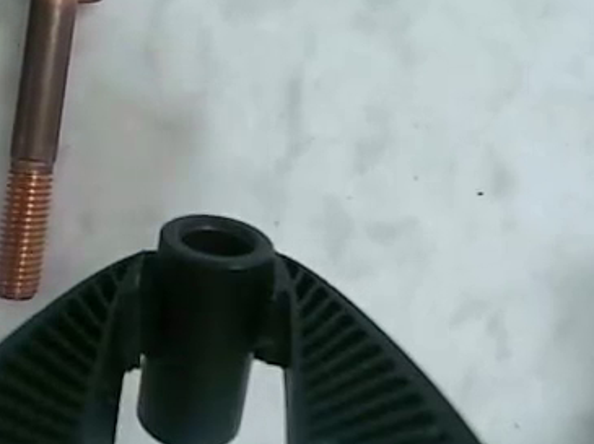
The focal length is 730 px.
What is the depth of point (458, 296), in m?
0.158
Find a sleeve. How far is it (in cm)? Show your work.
Pixel: (204, 352)
Edge pixels: (162, 441), (230, 220)
Size in the image = √((230 - 162)² + (441 - 220)²) = 231 px
Real size ≈ 4.0 cm
Depth = focal length × real size / size in the image = 730 × 4.0 / 231 = 12.6 cm
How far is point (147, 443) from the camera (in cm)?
15.4
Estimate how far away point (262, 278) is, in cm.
11.8
